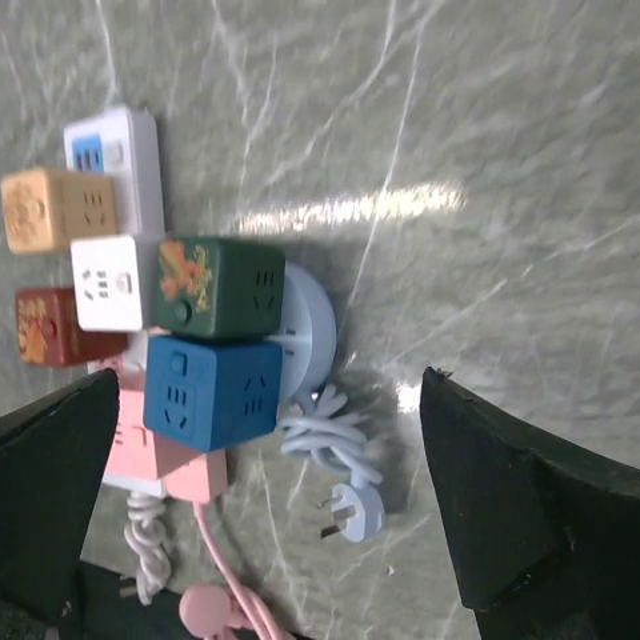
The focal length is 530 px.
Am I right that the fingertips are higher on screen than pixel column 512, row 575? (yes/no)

Yes.

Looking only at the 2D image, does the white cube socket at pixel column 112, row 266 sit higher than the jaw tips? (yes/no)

Yes.

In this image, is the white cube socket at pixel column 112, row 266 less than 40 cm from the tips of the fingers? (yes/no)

yes

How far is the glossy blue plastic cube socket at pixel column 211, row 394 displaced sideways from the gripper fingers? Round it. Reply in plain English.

About 4 cm to the left, I think.

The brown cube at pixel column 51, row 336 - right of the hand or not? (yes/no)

no

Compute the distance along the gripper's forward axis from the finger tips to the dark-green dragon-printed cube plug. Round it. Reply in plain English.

Roughly 11 cm ahead of the tips.

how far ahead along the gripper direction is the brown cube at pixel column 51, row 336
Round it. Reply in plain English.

Still 14 cm.

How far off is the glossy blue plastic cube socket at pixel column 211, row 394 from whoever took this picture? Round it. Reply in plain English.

The camera is 28 cm from the glossy blue plastic cube socket at pixel column 211, row 394.

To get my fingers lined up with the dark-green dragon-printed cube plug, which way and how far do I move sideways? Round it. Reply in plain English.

3 cm to the left or so.

